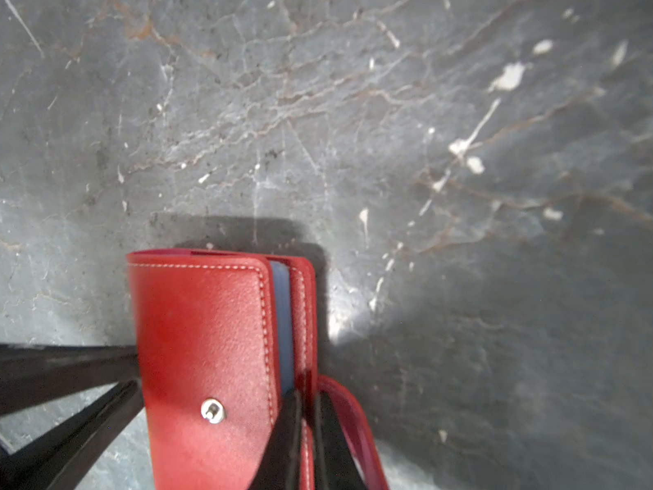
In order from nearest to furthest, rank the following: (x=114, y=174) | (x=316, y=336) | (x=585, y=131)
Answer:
(x=585, y=131) → (x=316, y=336) → (x=114, y=174)

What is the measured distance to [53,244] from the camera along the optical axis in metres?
0.16

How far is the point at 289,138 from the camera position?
9.5cm

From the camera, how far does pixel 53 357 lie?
0.310 feet

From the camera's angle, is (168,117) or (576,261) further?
(168,117)

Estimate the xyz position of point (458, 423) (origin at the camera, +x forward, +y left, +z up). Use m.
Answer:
(0.088, -0.040, -0.052)

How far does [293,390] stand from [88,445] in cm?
8.8

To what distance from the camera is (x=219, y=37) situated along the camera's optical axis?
0.10 metres

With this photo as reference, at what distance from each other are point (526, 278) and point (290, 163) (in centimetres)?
7.7

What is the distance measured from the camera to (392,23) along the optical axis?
7.9 centimetres

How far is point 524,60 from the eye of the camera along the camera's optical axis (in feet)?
0.23

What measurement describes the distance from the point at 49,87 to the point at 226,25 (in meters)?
0.12

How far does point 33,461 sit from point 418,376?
0.481 ft

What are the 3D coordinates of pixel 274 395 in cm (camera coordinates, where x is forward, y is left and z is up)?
(8.9, 1.7, -4.6)

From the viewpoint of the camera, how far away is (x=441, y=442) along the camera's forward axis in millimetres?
91

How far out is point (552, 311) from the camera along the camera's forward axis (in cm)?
7.6

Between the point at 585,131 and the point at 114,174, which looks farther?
the point at 114,174

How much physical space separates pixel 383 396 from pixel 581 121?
0.09 meters

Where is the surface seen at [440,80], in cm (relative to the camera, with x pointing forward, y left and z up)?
(7.7, -3.0, 4.2)

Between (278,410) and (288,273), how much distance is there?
4.2cm

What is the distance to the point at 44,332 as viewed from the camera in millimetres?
178

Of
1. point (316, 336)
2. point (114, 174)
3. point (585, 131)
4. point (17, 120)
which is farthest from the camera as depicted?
point (17, 120)

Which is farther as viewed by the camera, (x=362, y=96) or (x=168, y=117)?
(x=168, y=117)
